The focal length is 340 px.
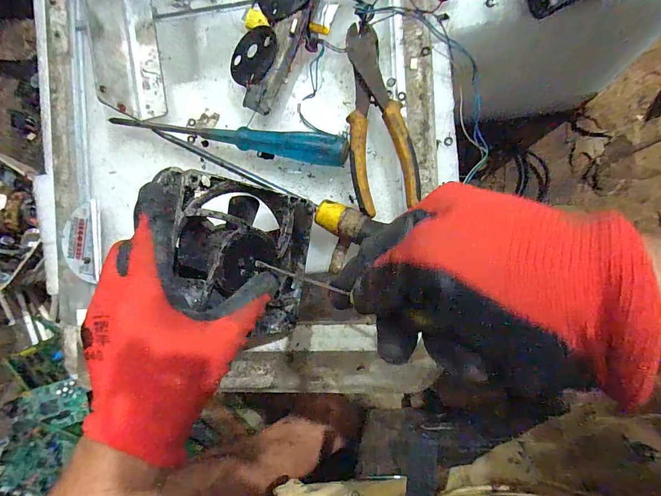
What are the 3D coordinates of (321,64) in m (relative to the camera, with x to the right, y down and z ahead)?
(-0.009, -0.174, 0.320)

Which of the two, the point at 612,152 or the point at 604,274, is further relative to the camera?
the point at 612,152

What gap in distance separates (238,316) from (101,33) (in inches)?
11.67

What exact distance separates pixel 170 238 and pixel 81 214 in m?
0.218

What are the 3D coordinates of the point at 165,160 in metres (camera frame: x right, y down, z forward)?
(-0.174, -0.092, 0.356)

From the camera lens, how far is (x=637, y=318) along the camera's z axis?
0.351 feet

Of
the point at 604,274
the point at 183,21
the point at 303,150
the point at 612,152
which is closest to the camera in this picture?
the point at 604,274

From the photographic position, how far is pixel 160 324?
197 millimetres

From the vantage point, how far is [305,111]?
0.322 m

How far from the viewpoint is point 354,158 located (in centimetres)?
30.3

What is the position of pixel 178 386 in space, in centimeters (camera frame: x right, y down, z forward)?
(-9.0, 8.3, 20.1)

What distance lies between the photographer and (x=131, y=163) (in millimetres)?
361

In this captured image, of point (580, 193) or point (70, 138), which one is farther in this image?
point (580, 193)

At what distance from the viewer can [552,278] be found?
11.8 centimetres

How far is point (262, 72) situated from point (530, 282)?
29.0 cm

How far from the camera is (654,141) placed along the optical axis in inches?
20.61

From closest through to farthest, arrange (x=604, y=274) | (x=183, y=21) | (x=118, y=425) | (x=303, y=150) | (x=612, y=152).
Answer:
(x=604, y=274) → (x=118, y=425) → (x=303, y=150) → (x=183, y=21) → (x=612, y=152)

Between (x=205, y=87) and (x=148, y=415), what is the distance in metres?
0.300

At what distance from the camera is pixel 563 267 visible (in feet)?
0.389

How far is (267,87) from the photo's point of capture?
307mm

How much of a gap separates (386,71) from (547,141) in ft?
1.196

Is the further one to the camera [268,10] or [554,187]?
[554,187]

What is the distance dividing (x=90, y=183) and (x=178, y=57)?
16.4 centimetres
